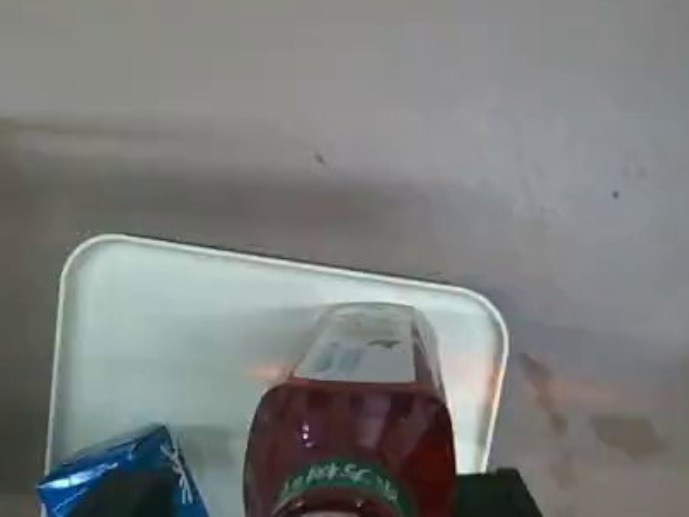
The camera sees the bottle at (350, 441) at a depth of 20.1 centimetres.
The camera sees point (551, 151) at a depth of 37.4 centimetres.
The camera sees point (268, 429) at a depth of 21.6 centimetres.
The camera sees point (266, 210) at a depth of 39.1 centimetres.
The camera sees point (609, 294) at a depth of 37.9 centimetres.
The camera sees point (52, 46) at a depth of 39.3 centimetres.
